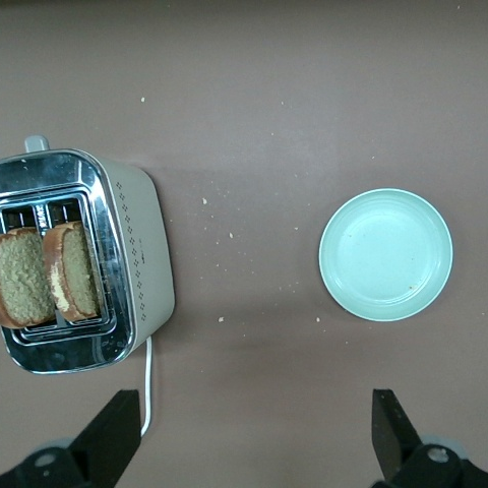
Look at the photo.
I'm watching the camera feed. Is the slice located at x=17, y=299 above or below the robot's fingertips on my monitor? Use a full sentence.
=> The slice located at x=17, y=299 appears above the robot's fingertips in the photo.
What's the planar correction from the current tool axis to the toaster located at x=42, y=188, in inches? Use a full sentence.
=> To line the gripper up with the toaster located at x=42, y=188 in its own frame, it should move 9.7in to the left and 4.1in up.
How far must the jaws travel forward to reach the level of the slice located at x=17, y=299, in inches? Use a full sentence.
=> Counting only the direction the gripper points, the slice located at x=17, y=299 is ahead of the jaw tips by 9.4in.
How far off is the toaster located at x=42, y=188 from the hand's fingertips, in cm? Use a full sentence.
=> The distance separating the toaster located at x=42, y=188 from the fingertips is 37.4cm.
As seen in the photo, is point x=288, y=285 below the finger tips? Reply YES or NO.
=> NO.
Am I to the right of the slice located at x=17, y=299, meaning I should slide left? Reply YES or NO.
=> YES.
